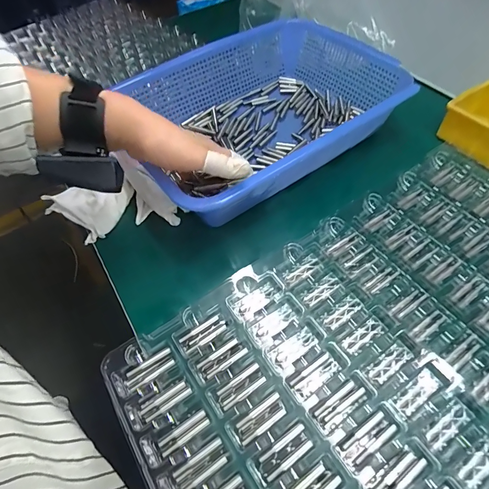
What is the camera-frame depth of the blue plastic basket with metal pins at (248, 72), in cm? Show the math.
Edge pixels: (158, 186), (386, 54)
Real span parallel to the image plane ≈ 36.5 cm
Span in the image = √((386 - 158)² + (186 - 54)²) = 263 px
Focal length ≈ 330 px
Depth = focal length × real span / span in the image = 330 × 36.5 / 263 = 45.8 cm
